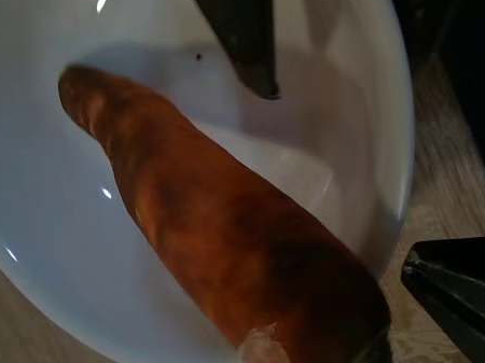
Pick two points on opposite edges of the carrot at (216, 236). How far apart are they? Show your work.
True size ≈ 2.9 cm
Edge pixels: (176, 279), (268, 182)
Size in pixels = √((268 - 176)² + (279 - 182)²) = 134 px
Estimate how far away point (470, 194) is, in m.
0.131
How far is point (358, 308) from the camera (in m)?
0.070
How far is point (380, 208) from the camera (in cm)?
9.4
